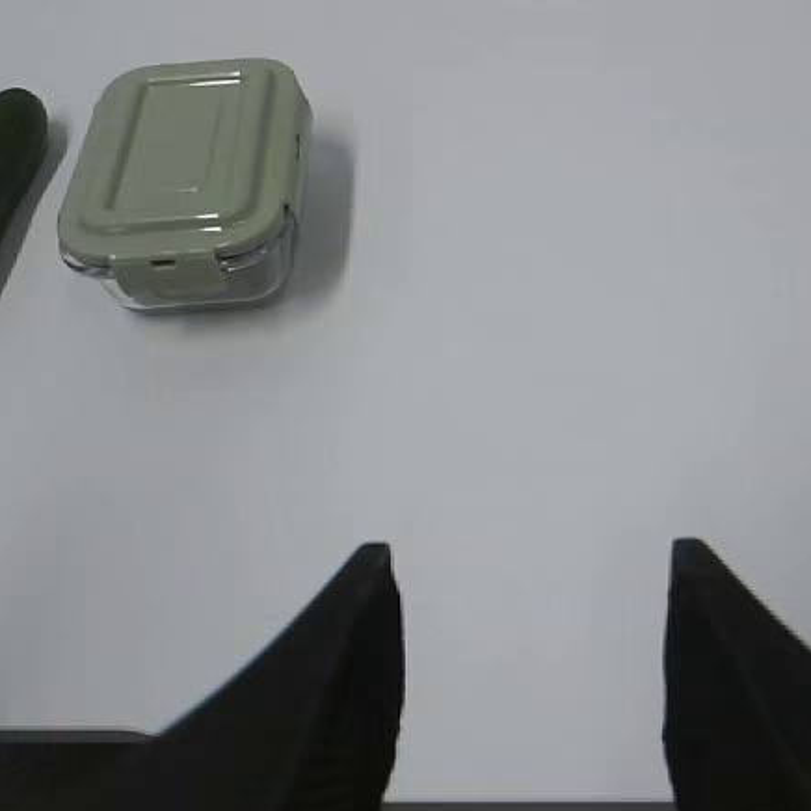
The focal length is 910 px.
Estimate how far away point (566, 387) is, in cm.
41.6
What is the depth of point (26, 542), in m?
0.382
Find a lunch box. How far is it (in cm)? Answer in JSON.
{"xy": [185, 177], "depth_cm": 41.7}
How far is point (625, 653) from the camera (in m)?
0.346
